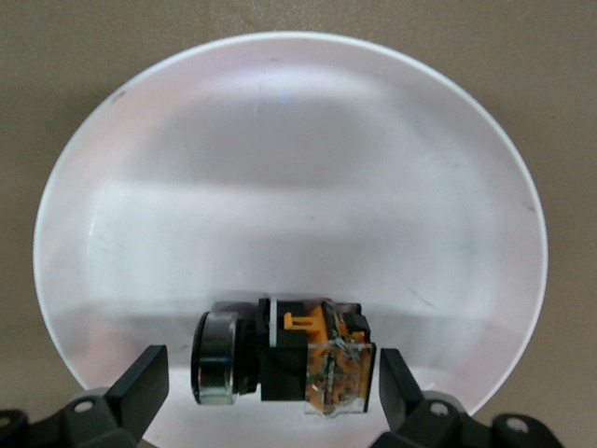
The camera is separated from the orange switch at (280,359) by 5.0 inches.
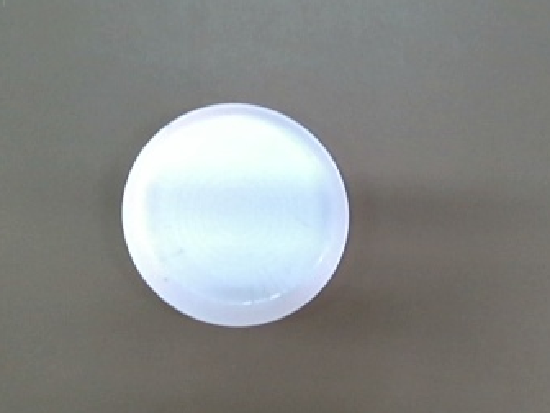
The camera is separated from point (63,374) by 22.3 inches.
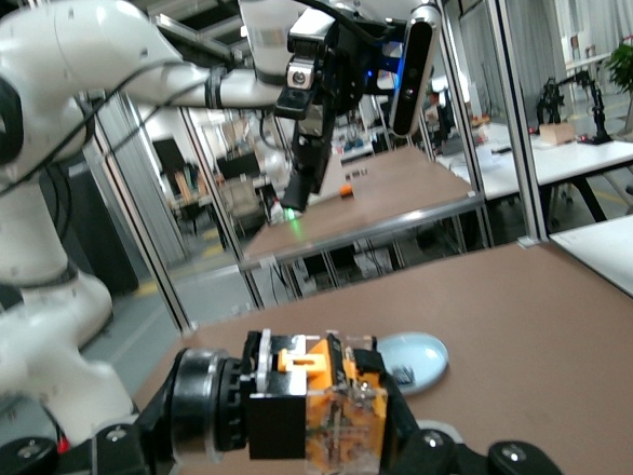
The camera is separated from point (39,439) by 4.6 inches.
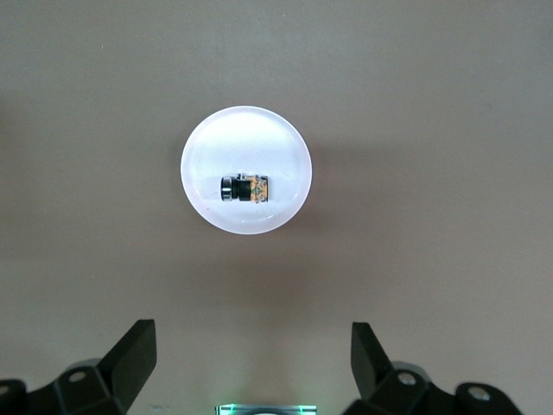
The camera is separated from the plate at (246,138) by 18.6 inches.
